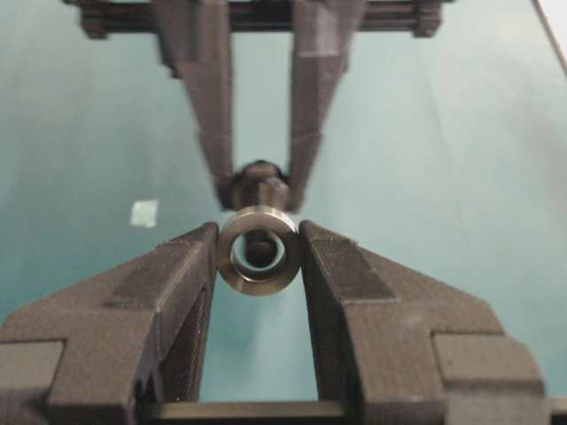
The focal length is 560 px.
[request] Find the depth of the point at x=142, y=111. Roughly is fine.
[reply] 32 cm.
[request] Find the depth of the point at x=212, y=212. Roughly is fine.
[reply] 29 cm.
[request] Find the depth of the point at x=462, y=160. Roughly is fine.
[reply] 35 cm.
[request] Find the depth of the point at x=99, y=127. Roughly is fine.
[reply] 30 cm.
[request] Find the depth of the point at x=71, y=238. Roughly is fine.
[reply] 27 cm.
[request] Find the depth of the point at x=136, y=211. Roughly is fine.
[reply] 28 cm.
